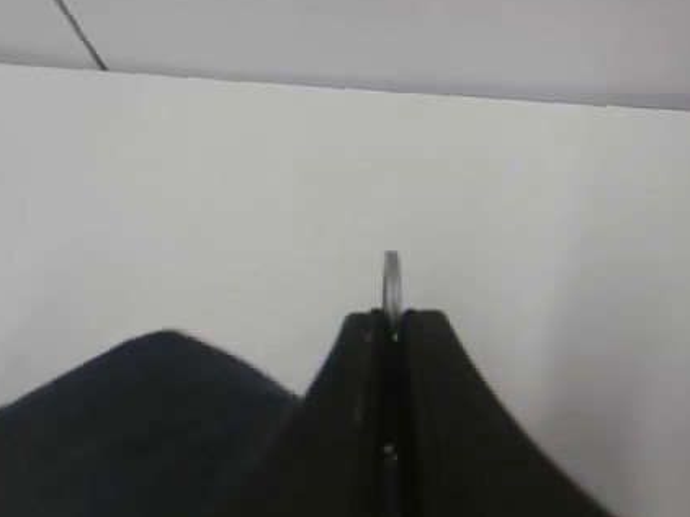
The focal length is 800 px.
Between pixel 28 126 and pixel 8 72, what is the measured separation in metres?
0.06

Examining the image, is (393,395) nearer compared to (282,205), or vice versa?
(393,395)

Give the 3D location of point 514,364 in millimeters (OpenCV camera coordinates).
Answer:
(74, 46, 350)

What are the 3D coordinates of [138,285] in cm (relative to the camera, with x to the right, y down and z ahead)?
(-10.6, 1.3, 42.5)

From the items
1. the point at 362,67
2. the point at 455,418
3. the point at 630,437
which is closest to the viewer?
the point at 455,418

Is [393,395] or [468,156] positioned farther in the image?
[468,156]

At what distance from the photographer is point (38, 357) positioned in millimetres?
417

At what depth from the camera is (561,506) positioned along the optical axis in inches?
2.82

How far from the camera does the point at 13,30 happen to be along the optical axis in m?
0.52

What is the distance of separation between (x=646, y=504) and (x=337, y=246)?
0.603 feet

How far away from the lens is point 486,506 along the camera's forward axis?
72 millimetres

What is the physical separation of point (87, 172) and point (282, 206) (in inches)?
5.00

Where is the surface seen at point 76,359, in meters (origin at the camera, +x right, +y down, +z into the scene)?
(-0.131, 0.048, 0.411)

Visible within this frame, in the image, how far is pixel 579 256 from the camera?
0.37 metres

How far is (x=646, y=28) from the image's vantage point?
1.245ft

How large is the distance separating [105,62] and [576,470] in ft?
1.24

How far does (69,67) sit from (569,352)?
1.246 ft

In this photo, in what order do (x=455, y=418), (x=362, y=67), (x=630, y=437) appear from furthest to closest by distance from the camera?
(x=362, y=67) → (x=630, y=437) → (x=455, y=418)

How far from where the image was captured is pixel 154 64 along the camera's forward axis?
0.51 meters

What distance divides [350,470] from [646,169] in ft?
1.15

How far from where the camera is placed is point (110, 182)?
46.8cm

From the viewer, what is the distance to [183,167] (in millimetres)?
461
